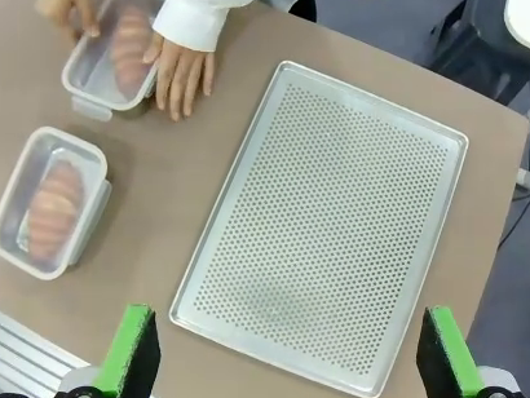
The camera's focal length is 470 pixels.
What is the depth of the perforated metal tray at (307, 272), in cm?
67.1
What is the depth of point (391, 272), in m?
0.634
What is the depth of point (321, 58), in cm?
69.1
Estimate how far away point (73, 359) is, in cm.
71.0
